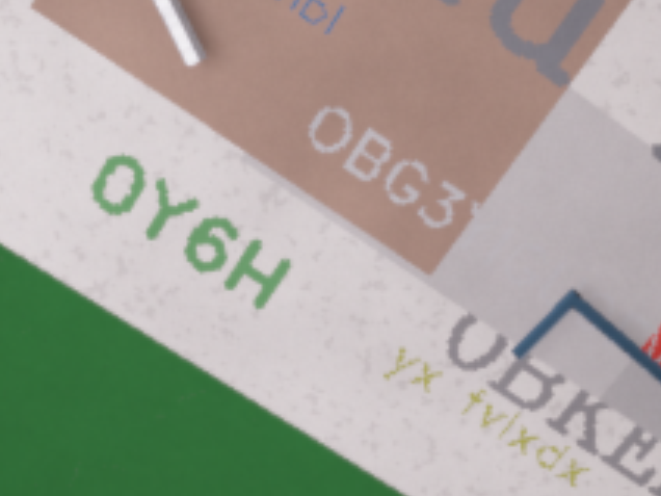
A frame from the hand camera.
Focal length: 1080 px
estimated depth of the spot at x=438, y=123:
23 centimeters
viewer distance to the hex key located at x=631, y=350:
24 centimeters
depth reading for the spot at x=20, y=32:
25 centimeters
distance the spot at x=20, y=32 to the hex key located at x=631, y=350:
15 centimeters
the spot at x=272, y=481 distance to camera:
107 centimeters
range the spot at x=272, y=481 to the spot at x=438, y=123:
88 centimeters
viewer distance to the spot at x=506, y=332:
25 centimeters
